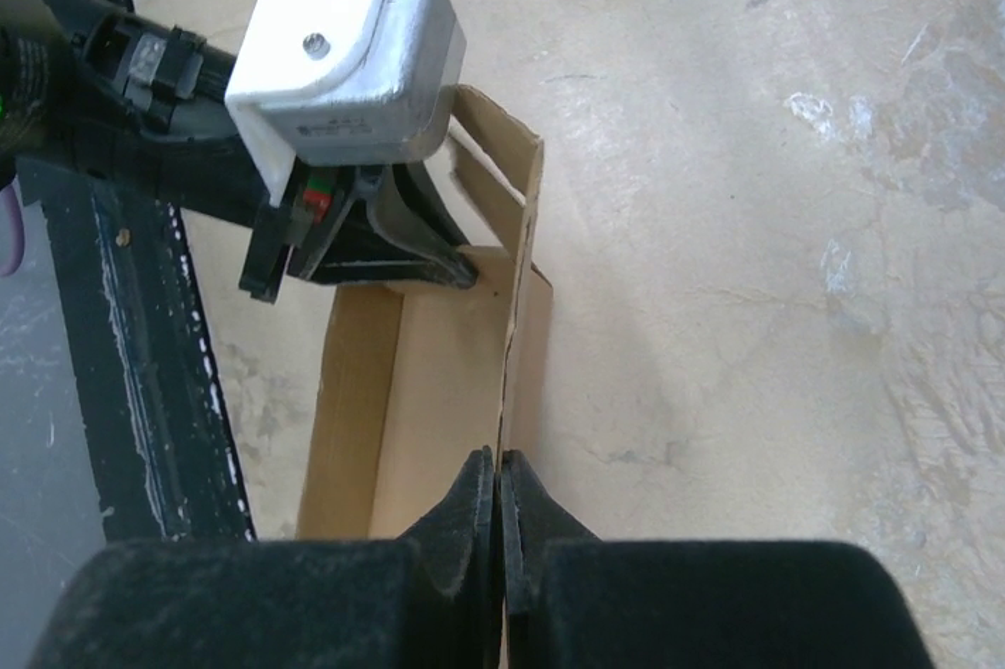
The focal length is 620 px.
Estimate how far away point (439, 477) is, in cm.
32.2
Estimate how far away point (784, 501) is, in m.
0.286
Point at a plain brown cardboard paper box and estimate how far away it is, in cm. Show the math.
Location: (435, 351)
Endpoints: (334, 305), (547, 336)
Apparent span = sqrt((547 - 334)^2 + (336 - 305)^2) = 215 px
True span: about 11.1 cm
Depth = focal length * true span / apparent span = 620 * 11.1 / 215 = 32.0 cm
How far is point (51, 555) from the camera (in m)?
0.422
